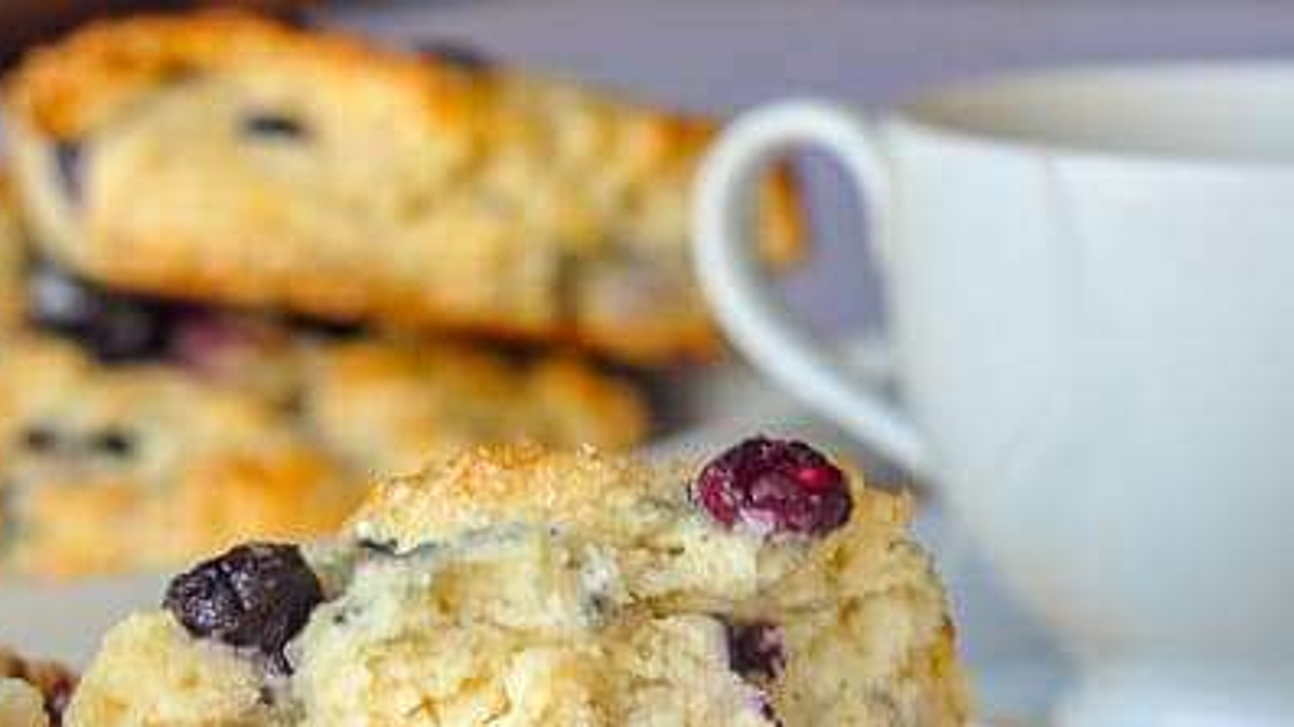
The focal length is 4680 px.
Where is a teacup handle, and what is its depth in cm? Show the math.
Position in the image: (754, 281)
Endpoints: (751, 112), (907, 471)
Span in pixels = sqrt((907 - 751)**2 + (471 - 112)**2) = 391 px
Real span ~ 4.0 cm
Depth = focal length * real span / span in pixels = 4680 * 4.0 / 391 = 47.9 cm
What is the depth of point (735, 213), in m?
0.480
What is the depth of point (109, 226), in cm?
49.6
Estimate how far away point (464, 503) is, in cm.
31.9
